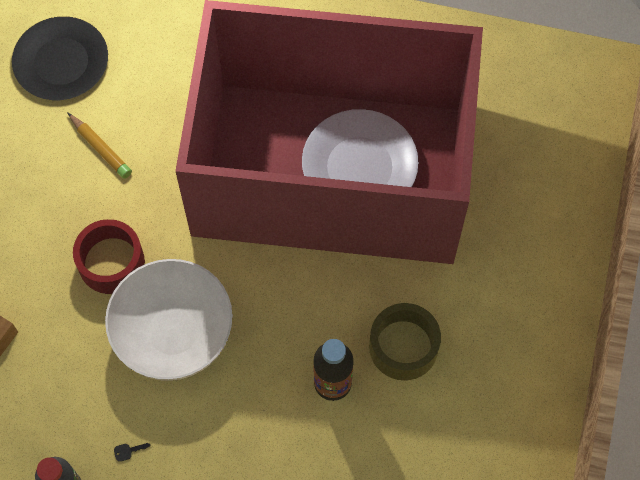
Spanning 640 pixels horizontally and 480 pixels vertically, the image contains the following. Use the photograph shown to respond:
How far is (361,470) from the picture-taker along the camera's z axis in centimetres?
178.9

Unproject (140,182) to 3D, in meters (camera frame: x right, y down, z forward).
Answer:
(-0.264, -0.084, 1.951)

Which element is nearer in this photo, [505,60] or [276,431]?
[276,431]

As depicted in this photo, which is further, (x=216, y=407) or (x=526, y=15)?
(x=526, y=15)

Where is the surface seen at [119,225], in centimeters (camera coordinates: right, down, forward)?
(-28.3, -2.0, 187.3)

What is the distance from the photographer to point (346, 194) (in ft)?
5.645

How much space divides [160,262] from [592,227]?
0.623m

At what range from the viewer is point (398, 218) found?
1.773 metres

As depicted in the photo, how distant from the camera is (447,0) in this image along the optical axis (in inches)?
120.46

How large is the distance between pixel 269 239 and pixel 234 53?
27.4cm

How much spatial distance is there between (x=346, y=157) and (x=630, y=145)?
1.368ft

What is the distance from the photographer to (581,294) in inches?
74.17

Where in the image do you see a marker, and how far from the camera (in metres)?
[101,147], 1.953 metres

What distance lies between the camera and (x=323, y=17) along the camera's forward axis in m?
1.802

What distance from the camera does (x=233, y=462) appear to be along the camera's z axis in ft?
5.883

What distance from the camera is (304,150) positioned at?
194.3 cm

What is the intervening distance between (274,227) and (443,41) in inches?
13.62

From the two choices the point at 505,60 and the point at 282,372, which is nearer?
the point at 282,372

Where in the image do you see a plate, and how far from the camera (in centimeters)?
(59, 58), 202.6 centimeters
